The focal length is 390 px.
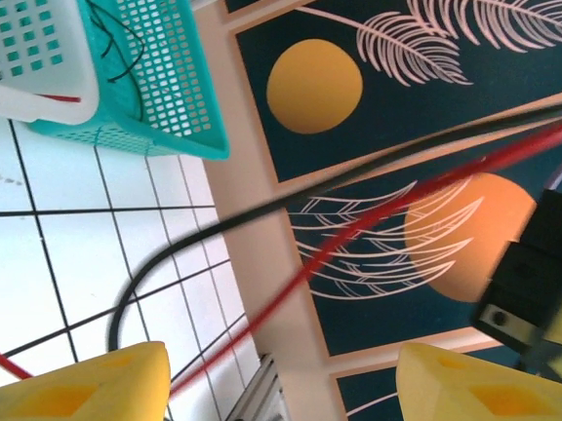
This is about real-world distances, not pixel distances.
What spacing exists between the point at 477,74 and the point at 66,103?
666mm

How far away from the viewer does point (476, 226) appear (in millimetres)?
679

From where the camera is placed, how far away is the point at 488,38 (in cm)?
66.9

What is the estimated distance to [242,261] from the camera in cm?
76.8

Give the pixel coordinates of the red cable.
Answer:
(376, 214)

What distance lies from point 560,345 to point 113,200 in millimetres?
414

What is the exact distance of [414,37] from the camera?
69.7cm

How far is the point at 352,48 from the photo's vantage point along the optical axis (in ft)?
2.369

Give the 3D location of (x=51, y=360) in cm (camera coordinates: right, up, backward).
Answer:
(-17.7, -11.6, -29.0)

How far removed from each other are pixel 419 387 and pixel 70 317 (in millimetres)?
322

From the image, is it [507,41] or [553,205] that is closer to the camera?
[553,205]

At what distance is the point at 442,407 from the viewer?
0.229 feet

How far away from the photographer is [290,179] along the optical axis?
0.752m

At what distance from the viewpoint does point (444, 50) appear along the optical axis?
686 mm

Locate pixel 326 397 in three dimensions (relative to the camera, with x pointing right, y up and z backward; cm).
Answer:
(8.9, -36.4, -74.1)

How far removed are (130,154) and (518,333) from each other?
1.469ft

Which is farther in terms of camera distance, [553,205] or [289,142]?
[289,142]

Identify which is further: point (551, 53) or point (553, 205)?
point (551, 53)
